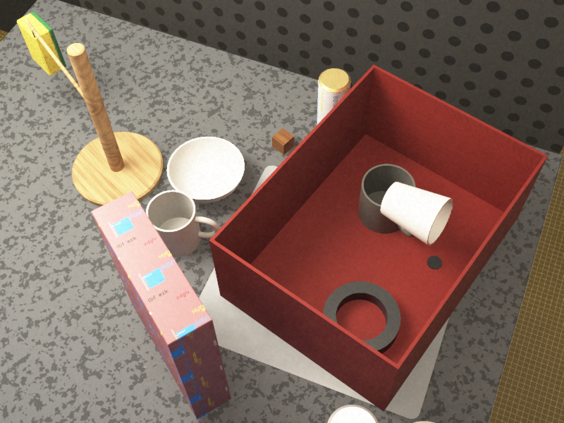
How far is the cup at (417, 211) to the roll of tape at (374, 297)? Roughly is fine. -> 153mm or so.
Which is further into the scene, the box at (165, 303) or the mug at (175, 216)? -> The mug is the more distant one.
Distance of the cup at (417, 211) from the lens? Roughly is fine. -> 1027mm or so.
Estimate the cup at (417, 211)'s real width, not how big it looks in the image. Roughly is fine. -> 62mm or so.
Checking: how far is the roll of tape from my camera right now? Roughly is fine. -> 1086mm from the camera.
